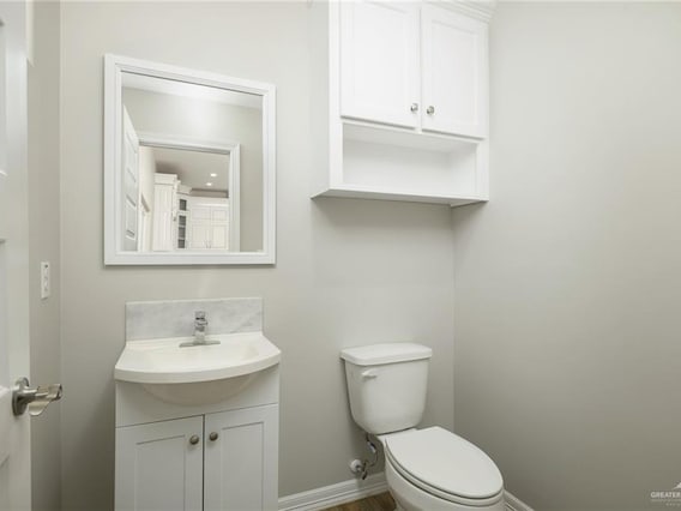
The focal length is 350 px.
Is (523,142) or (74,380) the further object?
(523,142)

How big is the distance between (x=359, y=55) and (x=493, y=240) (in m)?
1.05

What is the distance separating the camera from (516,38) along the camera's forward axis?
5.37ft

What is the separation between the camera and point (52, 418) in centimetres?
121

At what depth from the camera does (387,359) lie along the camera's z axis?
5.38 feet

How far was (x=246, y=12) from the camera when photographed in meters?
1.58

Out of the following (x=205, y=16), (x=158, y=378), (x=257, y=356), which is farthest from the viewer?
(x=205, y=16)

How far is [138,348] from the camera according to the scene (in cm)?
136

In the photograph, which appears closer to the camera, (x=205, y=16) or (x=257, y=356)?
(x=257, y=356)

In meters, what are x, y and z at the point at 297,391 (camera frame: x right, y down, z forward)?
(-0.20, 0.64, 1.67)

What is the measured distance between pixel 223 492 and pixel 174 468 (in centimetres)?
19

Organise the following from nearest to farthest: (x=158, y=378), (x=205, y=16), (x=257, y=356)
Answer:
(x=158, y=378)
(x=257, y=356)
(x=205, y=16)

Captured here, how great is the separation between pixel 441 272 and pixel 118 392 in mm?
1571

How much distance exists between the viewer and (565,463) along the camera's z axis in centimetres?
143

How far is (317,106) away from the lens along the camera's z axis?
1.61 meters

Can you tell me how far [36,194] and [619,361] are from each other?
1988mm

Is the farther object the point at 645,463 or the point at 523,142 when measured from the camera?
the point at 523,142

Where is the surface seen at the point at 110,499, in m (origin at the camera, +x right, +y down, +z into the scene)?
(-0.91, 0.97, 1.39)

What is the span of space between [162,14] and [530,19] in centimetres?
159

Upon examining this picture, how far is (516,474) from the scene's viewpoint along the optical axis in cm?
163

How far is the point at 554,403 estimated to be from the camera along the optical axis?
1.47 m

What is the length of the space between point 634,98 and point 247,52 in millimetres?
1523

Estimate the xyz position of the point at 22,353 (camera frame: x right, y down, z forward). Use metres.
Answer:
(-0.60, 0.18, 0.65)
